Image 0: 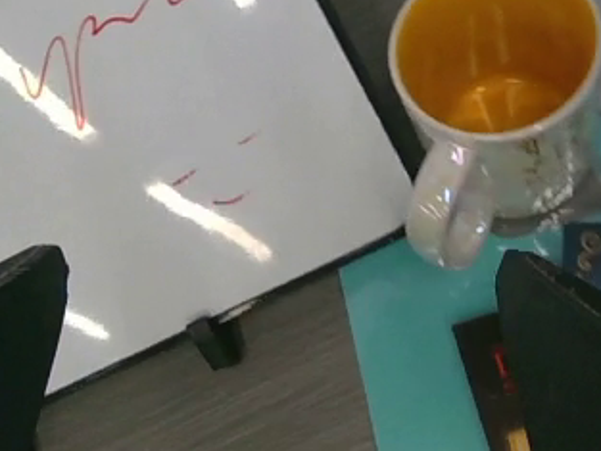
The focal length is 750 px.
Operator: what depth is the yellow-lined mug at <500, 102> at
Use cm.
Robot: 41.0cm
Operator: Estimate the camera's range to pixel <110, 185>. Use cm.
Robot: 38.9cm
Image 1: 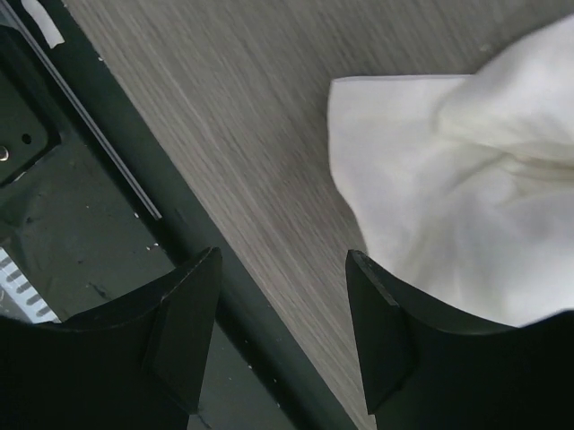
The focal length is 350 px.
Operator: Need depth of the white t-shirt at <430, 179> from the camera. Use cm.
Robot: 19.2cm
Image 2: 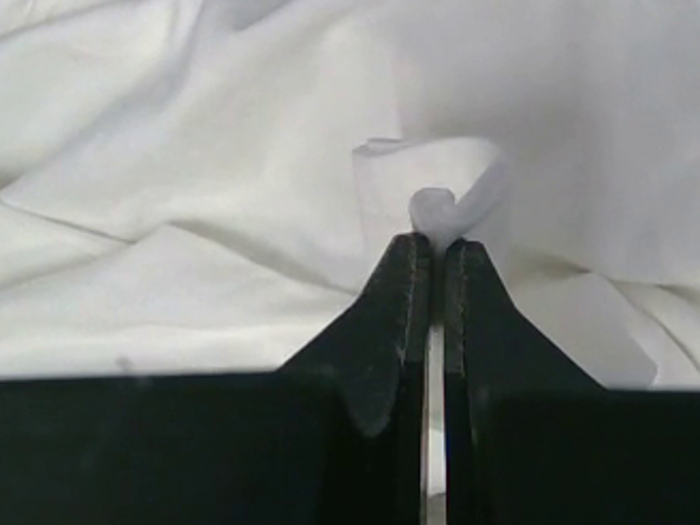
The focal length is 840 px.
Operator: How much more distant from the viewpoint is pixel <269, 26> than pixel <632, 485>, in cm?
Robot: 22.5cm
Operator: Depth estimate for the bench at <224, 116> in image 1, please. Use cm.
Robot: 19.7cm
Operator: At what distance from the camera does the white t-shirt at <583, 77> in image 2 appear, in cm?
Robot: 24.1cm
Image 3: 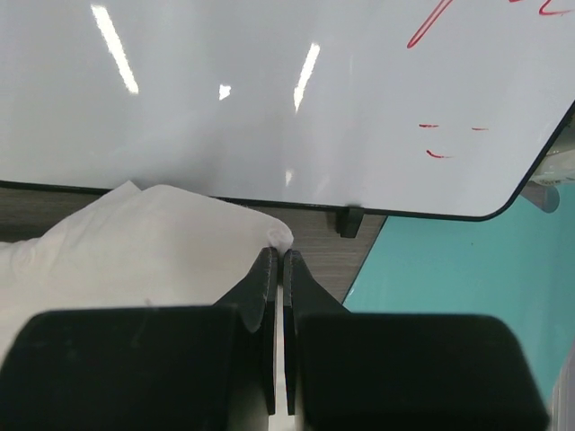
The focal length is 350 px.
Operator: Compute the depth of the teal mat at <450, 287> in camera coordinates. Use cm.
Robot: 33.8cm
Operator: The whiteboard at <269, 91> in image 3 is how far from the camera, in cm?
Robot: 22.2cm
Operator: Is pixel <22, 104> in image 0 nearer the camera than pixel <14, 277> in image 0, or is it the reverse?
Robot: pixel <14, 277> in image 0
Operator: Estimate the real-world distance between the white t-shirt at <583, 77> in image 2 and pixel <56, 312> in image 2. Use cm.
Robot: 22.5cm
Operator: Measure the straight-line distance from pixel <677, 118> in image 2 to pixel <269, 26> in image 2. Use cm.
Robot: 12.8cm
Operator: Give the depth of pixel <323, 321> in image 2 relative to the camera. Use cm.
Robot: 30.6cm
